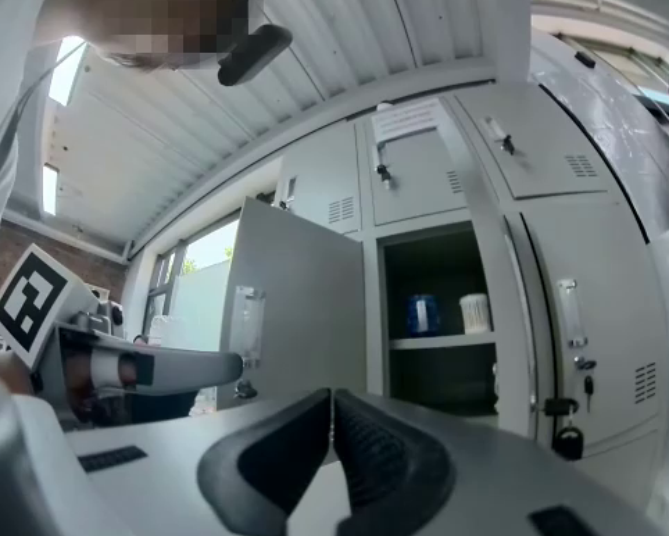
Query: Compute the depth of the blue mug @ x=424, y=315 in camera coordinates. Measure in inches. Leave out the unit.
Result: 15.5
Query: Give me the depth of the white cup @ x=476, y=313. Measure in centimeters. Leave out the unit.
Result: 35.6
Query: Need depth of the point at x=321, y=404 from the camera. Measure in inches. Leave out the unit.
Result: 3.5
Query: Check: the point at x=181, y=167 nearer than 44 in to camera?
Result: No.
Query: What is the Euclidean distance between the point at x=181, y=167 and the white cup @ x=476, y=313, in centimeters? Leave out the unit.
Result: 266.6
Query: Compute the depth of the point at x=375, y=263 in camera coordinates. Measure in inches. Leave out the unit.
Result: 16.5
